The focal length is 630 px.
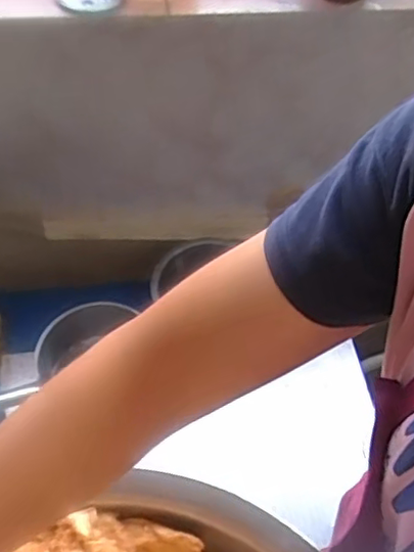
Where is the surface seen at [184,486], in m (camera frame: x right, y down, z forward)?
(-0.018, 0.165, 0.498)

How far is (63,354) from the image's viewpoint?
902 millimetres

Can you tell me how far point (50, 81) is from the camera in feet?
2.831

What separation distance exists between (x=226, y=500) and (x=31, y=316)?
1.920 feet

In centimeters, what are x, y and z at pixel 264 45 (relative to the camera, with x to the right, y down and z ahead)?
(7.2, -28.8, 78.7)

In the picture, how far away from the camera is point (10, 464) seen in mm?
341

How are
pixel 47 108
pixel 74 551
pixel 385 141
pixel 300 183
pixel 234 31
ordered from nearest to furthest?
pixel 385 141 → pixel 74 551 → pixel 234 31 → pixel 47 108 → pixel 300 183

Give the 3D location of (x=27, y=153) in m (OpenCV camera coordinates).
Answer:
(-0.250, -0.170, 0.887)

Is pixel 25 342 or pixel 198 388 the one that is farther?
pixel 25 342

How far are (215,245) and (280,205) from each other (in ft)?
0.426

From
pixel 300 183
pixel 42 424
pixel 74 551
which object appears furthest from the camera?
pixel 300 183

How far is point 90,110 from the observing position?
908mm

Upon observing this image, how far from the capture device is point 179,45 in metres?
0.769

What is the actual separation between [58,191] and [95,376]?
0.628m

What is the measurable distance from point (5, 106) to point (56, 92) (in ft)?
0.236

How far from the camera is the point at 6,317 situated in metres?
0.977

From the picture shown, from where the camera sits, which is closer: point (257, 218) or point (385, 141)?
point (385, 141)

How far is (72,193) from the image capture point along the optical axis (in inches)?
36.99

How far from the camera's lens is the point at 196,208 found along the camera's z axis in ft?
3.222

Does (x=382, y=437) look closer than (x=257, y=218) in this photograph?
Yes

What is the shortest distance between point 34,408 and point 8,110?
63.2 centimetres

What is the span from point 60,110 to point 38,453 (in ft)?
2.161

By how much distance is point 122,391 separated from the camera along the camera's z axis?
35.0cm
